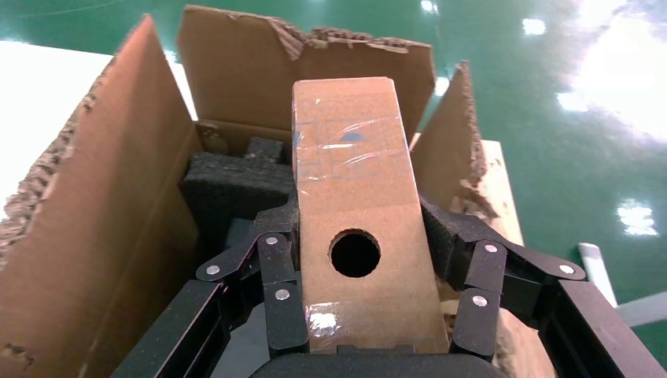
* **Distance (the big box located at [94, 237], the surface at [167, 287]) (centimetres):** 16.9
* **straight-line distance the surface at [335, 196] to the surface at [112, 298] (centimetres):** 28.5
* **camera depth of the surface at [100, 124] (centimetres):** 27.3
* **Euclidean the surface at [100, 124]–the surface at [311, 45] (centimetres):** 20.3
